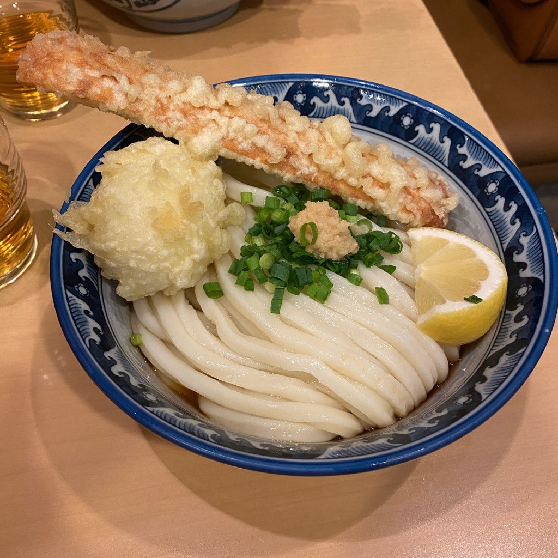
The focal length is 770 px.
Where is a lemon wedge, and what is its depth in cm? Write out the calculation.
Position in the image: (456, 285)
Endpoints: (438, 229), (473, 340)
Span in pixels = sqrt((473 - 438)^2 + (340 - 229)^2) = 116 px
Actual span: about 4.7 cm
Depth = focal length * actual span / span in pixels = 770 * 4.7 / 116 = 31.2 cm
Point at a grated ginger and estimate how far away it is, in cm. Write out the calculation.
Position in the image: (326, 231)
Endpoints: (301, 211), (353, 253)
Span in pixels = sqrt((353 - 301)^2 + (253 - 211)^2) = 67 px
Actual span: about 2.7 cm
Depth = focal length * actual span / span in pixels = 770 * 2.7 / 67 = 31.0 cm
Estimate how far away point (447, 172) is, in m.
0.351
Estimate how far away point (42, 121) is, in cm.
42.4
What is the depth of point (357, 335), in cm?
31.3
